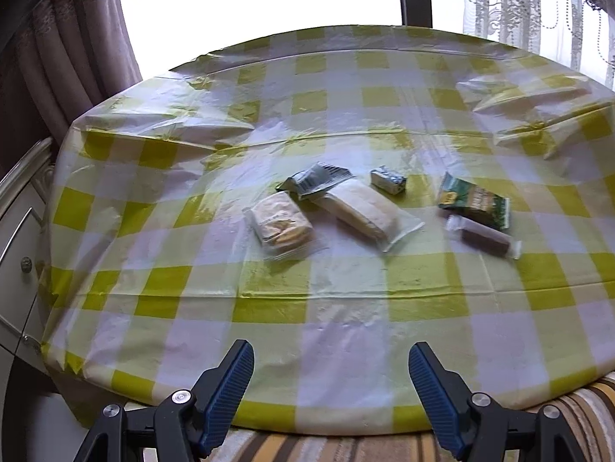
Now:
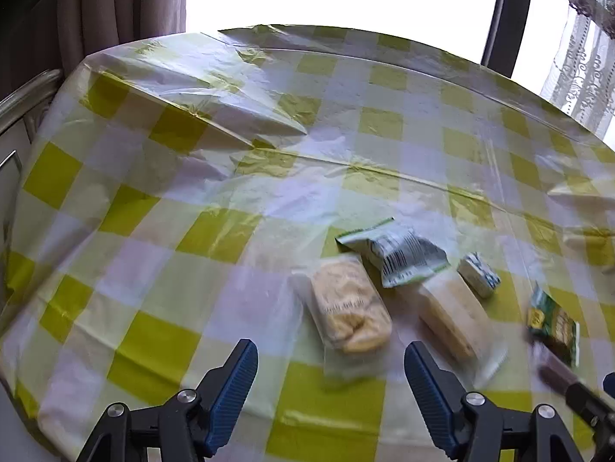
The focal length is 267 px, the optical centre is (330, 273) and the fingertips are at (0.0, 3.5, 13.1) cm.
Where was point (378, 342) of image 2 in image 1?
[299, 233]
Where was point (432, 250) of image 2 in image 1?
[336, 171]
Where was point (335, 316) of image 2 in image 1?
[267, 224]
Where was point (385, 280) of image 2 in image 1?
[299, 196]
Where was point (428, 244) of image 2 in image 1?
[333, 168]
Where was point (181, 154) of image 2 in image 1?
[165, 170]
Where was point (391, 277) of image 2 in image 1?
[304, 193]
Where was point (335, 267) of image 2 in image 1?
[268, 200]
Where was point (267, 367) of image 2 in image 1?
[231, 269]
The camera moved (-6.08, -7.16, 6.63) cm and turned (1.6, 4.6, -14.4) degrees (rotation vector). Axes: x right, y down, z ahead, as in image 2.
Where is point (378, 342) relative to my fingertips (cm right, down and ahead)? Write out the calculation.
Same point in image 1: (299, 233)
Lens distortion: small
Without the rotation = (299, 233) rotated by (-1.6, -4.6, 14.4) degrees = (288, 231)
Shift in y = 231 - 342 = -111 px
Pixels from centre = 231 - 273 = -42 px
Depth = (focal length * move down - pixels from centre * move ahead) / shift = (267 * (-7.16) - (-42) * 6.63) / (-111) = (-1911.72 - (-278.46)) / (-111) = -1633.26 / (-111) = 14.7 cm
Right of the camera ≈ 2.8 cm
Down from the camera ≈ 3.9 cm
From the fingertips = (right, down, depth) - fingertips = (2.8, 3.9, 14.7) - (0.0, 3.5, 13.1) = (2.8, 0.4, 1.6) cm
Is that point where the fingertips would close? maybe
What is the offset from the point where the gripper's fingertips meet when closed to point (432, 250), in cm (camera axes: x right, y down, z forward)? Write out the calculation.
Same point in image 1: (336, 171)
Lens distortion: small
Without the rotation = (336, 171) rotated by (-1.6, -4.6, 14.4) degrees = (339, 182)
Shift in x = 339 - 432 = -93 px
Pixels from centre = 339 - 330 = 9 px
Depth = (focal length * move right - pixels from centre * move ahead) / shift = (267 * (-6.08) - 9 * 6.63) / (-93) = (-1623.36 - 59.67) / (-93) = -1683.03 / (-93) = 18.1 cm
Right of the camera ≈ 7.3 cm
Down from the camera ≈ -1.7 cm
From the fingertips = (right, down, depth) - fingertips = (7.3, -1.7, 18.1) - (0.0, 3.5, 13.1) = (7.3, -5.2, 5.0) cm
Is that point where the fingertips would close? no
